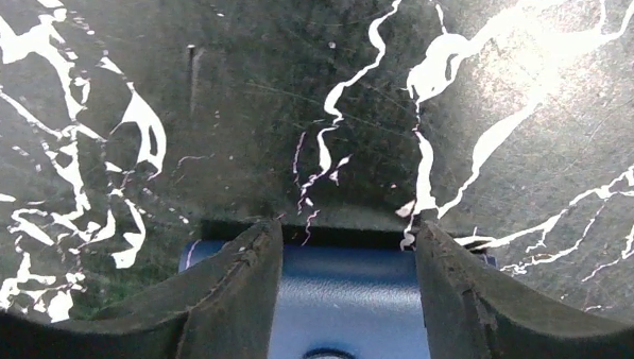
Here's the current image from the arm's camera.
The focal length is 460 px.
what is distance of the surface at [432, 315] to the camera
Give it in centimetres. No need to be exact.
12
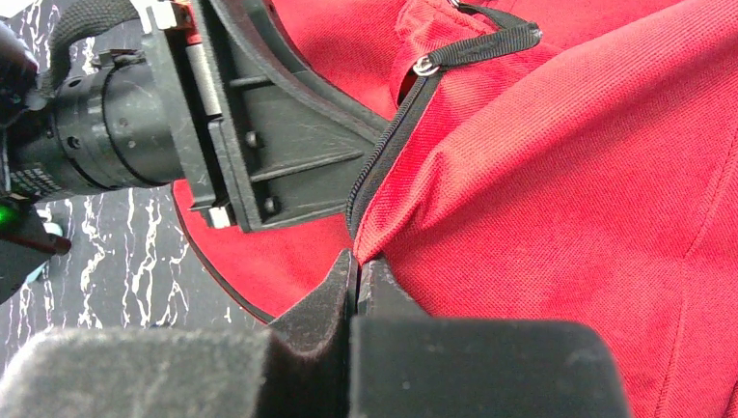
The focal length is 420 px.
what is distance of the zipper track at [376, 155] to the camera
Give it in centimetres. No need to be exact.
16
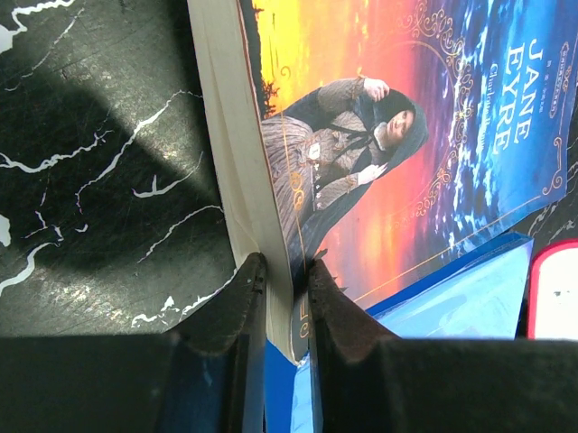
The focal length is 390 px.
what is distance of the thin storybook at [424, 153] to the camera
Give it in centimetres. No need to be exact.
16
